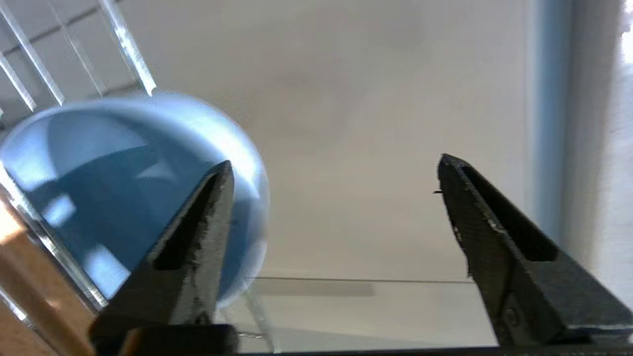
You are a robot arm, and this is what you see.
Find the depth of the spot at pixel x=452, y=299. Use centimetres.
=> 33.9 centimetres
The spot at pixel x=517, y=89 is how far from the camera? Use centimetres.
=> 21.4 centimetres
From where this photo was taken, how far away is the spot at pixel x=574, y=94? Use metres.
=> 0.198 metres
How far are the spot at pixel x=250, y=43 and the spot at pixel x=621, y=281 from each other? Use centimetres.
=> 34.5 centimetres
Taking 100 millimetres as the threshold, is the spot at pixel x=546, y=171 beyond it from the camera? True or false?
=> true
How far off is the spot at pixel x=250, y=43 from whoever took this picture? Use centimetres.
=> 25.1 centimetres
